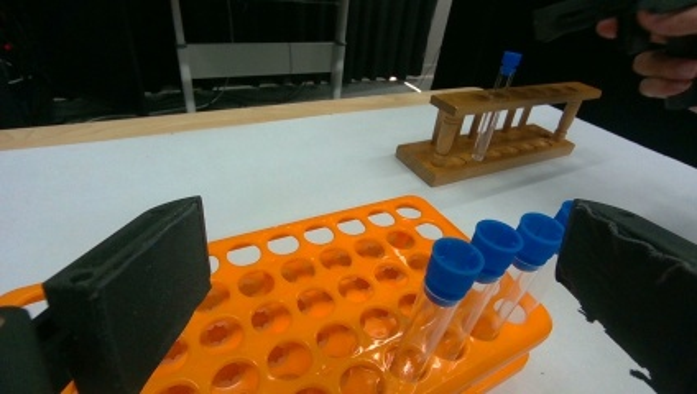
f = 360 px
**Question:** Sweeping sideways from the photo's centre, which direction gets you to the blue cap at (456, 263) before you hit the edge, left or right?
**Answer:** right

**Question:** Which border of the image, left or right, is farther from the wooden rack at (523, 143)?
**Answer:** left

